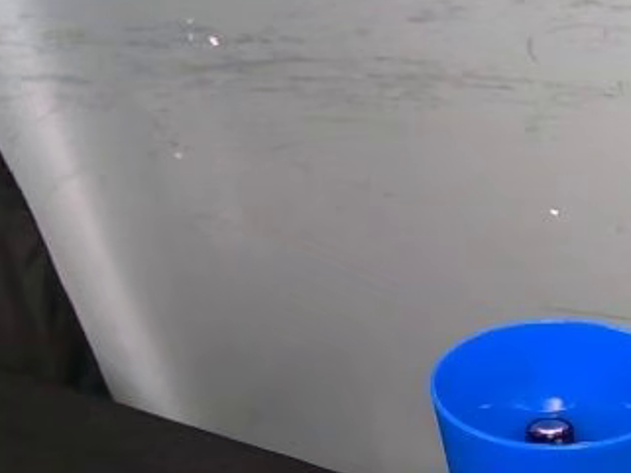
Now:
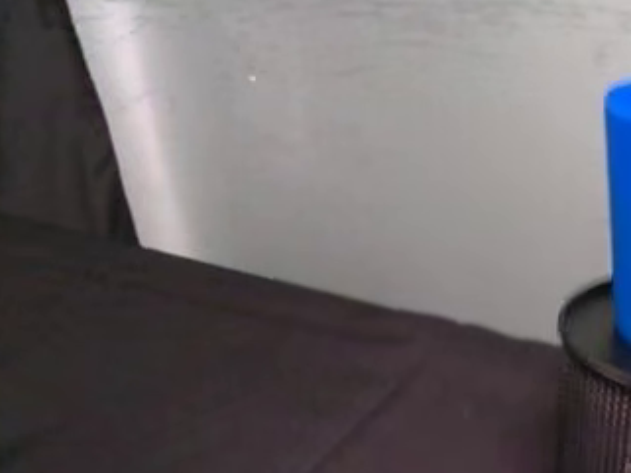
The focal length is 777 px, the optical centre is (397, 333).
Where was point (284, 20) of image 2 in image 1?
[201, 97]
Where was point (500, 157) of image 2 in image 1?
[438, 234]
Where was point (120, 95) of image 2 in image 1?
[49, 174]
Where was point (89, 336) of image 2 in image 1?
out of view
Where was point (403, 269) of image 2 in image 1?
[354, 344]
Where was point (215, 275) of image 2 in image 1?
[119, 421]
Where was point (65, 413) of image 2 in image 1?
out of view
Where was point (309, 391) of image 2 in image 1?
out of view
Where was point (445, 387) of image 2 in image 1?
out of view
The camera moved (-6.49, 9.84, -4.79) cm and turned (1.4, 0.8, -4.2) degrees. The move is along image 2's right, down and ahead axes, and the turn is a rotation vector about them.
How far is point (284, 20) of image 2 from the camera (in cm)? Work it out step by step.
In image 1: (201, 97)
Lens distortion: small
Without the rotation = (201, 97) rotated by (-1.4, -0.8, 4.2) degrees = (208, 103)
Parallax in y = 103 - 20 = 83 px
Pixels from centre = 103 - 333 = -230 px
Depth = (focal length * move down - pixels from centre * move ahead) / parallax = (777 * 9.84 - (-230) * (-4.79)) / 83 = (7645.68 - 1101.7) / 83 = 6543.98 / 83 = 78.8 cm
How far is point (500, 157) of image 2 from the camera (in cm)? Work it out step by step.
In image 1: (438, 234)
Lens distortion: small
Without the rotation = (438, 234) rotated by (-1.4, -0.8, 4.2) degrees = (433, 256)
Parallax in y = 256 - 157 = 99 px
Pixels from centre = 256 - 333 = -77 px
Depth = (focal length * move down - pixels from centre * move ahead) / parallax = (777 * 9.84 - (-77) * (-4.79)) / 99 = (7645.68 - 368.83) / 99 = 7276.85 / 99 = 73.5 cm
